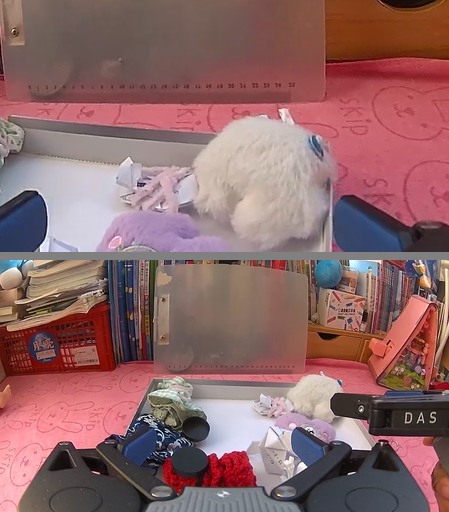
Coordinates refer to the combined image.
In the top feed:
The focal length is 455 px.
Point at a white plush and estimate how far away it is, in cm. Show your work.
Position in the image: (264, 181)
Edge pixels: (235, 233), (297, 126)
Size in the image = √((297 - 235)² + (233 - 126)²) = 124 px
Real size ≈ 6.9 cm
Distance = focal length · real size / size in the image = 455 · 6.9 / 124 = 25.3 cm
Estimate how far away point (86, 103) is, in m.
0.422
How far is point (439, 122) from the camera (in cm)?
32.9
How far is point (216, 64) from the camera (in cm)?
39.3
